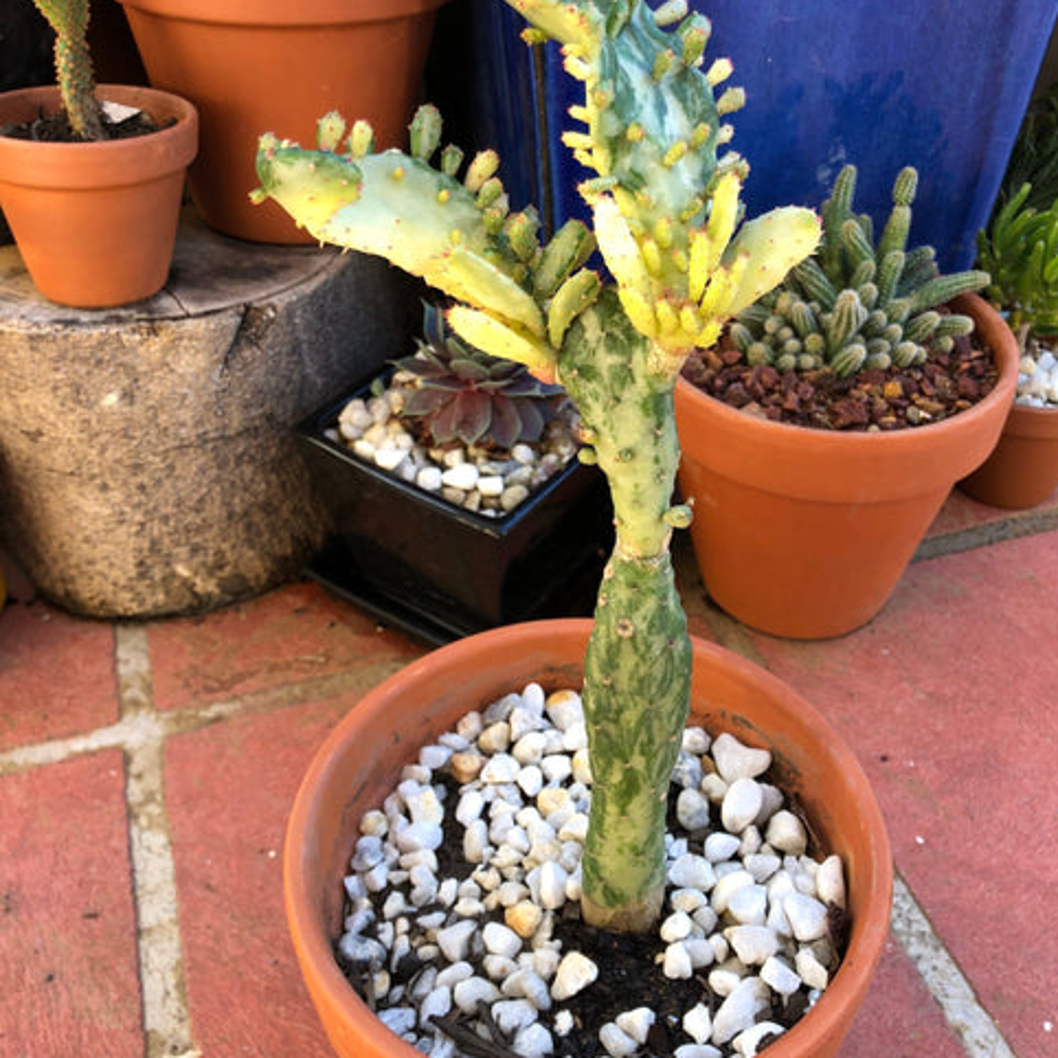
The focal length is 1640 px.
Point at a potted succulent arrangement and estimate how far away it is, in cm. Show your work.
Location: (837, 422)
Endpoints: (749, 624), (916, 176)
Span in the image = sqrt((916 - 749)**2 + (624 - 176)**2) = 478 px
Actual span ~ 23.8 cm
Depth = focal length * actual span / span in the image = 1640 * 23.8 / 478 = 81.7 cm
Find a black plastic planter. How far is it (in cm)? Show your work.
Location: (453, 545)
Endpoints: (332, 521), (600, 573)
Span in the image = sqrt((600 - 332)**2 + (573 - 521)**2) = 273 px
Actual span ~ 13.9 cm
Depth = focal length * actual span / span in the image = 1640 * 13.9 / 273 = 83.5 cm
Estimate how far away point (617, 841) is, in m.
0.600
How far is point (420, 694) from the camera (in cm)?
66.8
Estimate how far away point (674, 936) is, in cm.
63.0
